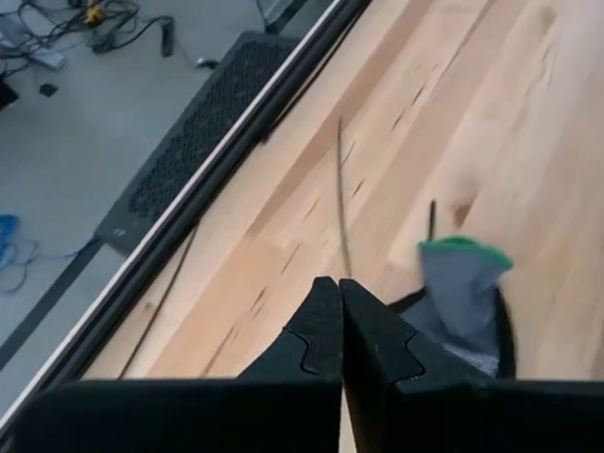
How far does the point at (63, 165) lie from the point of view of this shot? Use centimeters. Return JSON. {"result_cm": 177.2}
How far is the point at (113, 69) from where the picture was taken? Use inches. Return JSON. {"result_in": 80.1}
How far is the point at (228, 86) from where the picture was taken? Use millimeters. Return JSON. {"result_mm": 896}
